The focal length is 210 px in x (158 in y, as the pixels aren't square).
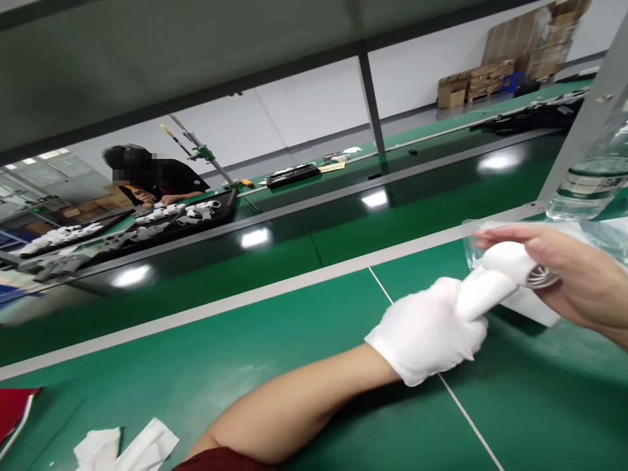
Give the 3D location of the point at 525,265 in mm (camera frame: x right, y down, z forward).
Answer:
(172, 33, 149)

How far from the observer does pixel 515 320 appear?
0.758 ft

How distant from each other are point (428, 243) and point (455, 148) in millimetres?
871

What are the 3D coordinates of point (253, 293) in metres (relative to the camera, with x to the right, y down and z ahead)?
(-0.112, 0.147, 0.404)

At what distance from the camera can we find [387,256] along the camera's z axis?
0.391 metres

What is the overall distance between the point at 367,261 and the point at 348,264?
1.53 inches

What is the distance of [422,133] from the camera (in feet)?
4.050

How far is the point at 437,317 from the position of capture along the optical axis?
0.549 ft

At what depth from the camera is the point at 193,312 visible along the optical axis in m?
0.400

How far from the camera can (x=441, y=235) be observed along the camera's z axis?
395 mm

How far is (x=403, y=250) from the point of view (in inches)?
15.41

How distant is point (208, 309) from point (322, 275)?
224 mm

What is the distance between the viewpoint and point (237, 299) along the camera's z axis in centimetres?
40.3

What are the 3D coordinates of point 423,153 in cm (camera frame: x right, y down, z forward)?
(52.9, -52.3, 93.4)

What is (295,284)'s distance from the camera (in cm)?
39.3
